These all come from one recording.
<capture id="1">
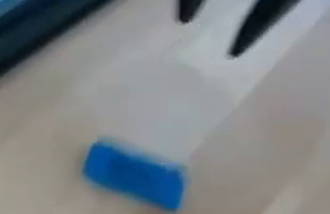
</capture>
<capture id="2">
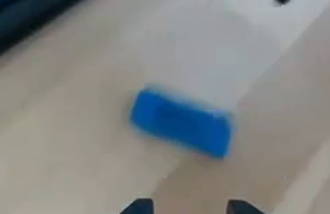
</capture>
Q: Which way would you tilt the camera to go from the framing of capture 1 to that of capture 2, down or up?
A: down
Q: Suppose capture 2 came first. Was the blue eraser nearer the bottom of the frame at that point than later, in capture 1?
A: no
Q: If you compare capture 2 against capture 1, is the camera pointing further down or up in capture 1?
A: up
